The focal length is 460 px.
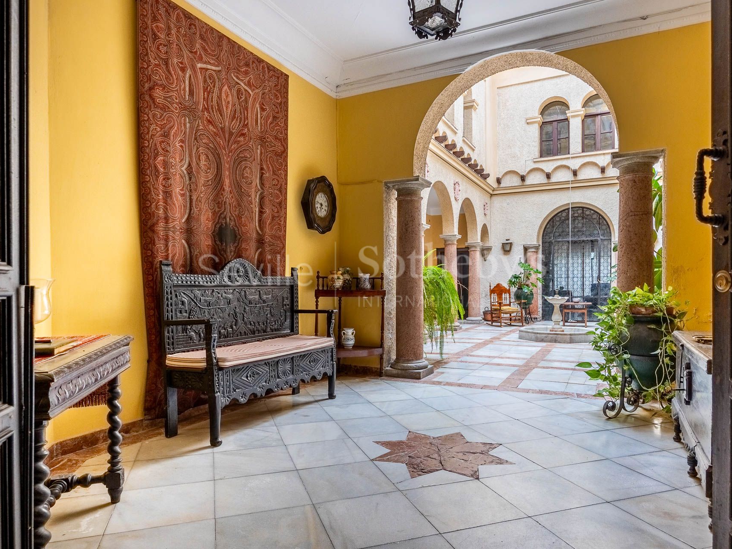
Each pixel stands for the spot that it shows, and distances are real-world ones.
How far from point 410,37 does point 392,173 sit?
1397mm

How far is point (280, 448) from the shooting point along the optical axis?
286cm

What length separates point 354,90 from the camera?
5.44 meters

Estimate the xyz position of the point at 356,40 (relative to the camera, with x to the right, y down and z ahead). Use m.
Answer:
(-0.10, -2.45, 4.82)

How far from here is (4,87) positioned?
34.7 inches

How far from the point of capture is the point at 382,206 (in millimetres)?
5252

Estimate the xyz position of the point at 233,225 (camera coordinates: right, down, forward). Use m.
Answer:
(-1.13, -0.42, 3.93)

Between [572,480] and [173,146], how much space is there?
131 inches

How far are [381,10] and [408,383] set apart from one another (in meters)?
3.65

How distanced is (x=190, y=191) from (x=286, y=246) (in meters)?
1.31

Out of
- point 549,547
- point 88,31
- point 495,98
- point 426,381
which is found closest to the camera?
point 549,547

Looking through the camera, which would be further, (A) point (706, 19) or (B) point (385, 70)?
(B) point (385, 70)

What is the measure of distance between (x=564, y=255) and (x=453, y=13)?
12.1 m

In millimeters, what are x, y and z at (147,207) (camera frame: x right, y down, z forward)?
(-1513, -465, 3207)

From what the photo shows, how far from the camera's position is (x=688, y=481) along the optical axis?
7.73ft

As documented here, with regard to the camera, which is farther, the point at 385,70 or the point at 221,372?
the point at 385,70

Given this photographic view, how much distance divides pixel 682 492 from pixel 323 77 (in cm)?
492

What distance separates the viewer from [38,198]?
2.51 metres

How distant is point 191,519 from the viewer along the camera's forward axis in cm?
199

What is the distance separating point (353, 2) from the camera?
414cm

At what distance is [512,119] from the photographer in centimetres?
1363

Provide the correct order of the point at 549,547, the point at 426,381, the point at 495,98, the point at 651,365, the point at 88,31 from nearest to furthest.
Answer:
the point at 549,547, the point at 88,31, the point at 651,365, the point at 426,381, the point at 495,98
